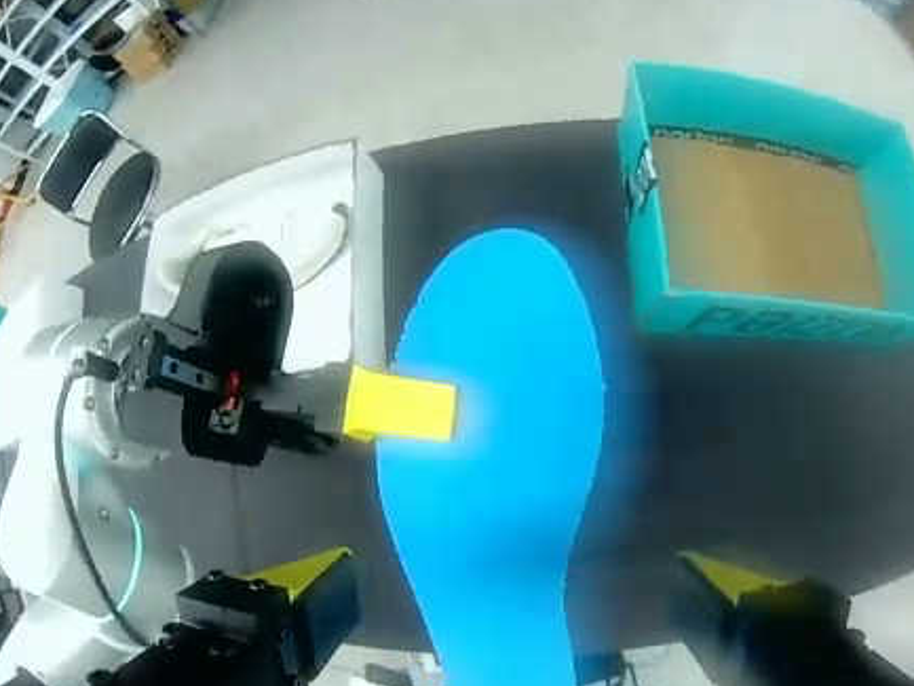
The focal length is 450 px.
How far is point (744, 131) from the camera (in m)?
0.47
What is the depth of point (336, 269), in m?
0.55
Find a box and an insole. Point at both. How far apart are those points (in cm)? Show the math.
Box: at (779, 207), depth ~ 49.9 cm
Insole: at (484, 507), depth ~ 16.5 cm
Gap across the image ~ 47.6 cm
Depth gap = 49.9 - 16.5 = 33.4 cm
Total distance = sqrt(gap across the image**2 + depth gap**2) = sqrt(47.6**2 + 33.4**2) = 58.1 cm
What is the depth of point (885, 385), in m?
0.48
